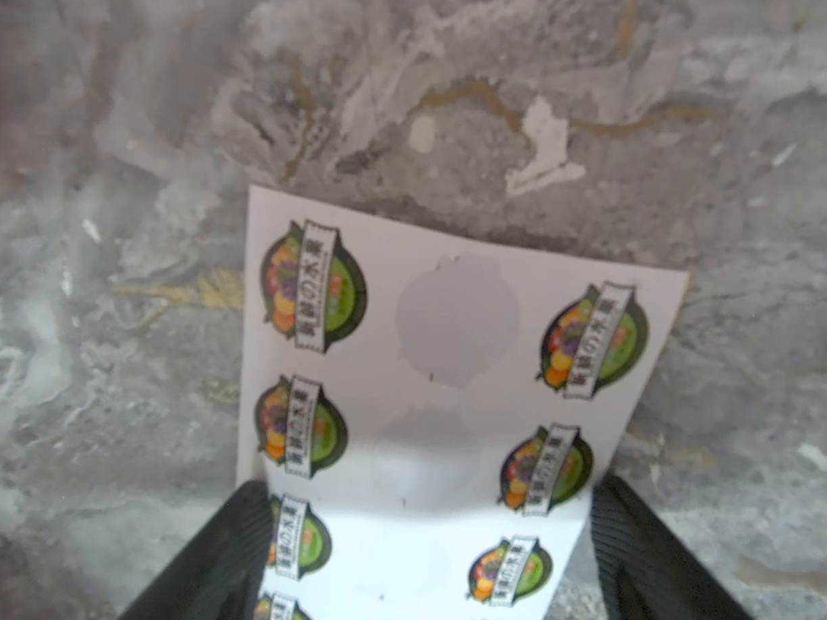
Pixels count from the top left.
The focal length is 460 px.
Question: Does the ray from the fingers go within 5.1cm of the sticker sheet at x=449, y=364? (yes/no)
Answer: Yes.

